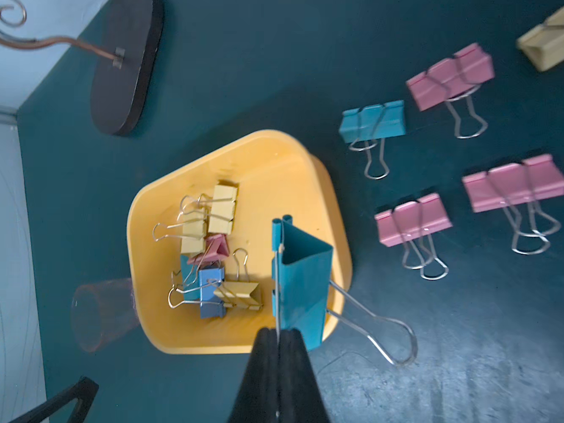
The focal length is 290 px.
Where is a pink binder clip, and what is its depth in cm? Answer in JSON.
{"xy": [454, 78], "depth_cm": 21.7}
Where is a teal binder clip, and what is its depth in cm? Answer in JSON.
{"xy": [370, 123], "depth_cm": 24.6}
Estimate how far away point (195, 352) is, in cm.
26.7
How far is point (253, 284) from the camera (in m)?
0.30
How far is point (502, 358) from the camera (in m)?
0.20
